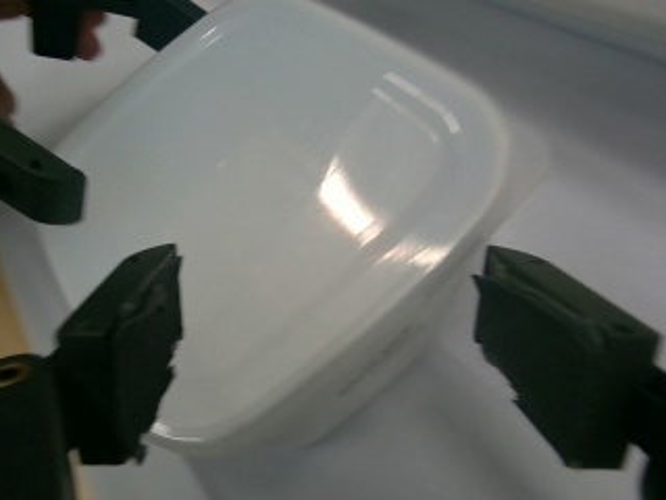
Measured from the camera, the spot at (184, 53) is 0.167 metres away.
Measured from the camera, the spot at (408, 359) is 0.153 metres away.
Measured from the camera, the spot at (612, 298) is 0.146 metres away.
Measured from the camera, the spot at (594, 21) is 0.182 metres away.
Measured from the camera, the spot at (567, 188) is 0.166 metres away.
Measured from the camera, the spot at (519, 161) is 0.172 metres away.
